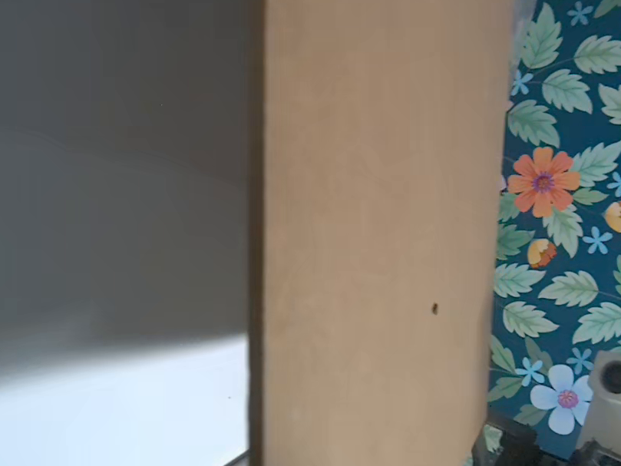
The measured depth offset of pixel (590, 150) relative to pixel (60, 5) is 56 cm.
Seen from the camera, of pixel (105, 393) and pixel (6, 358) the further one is pixel (105, 393).
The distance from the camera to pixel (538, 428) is 71 cm.
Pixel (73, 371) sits 16 cm from the camera.
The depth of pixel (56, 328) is 15 cm.
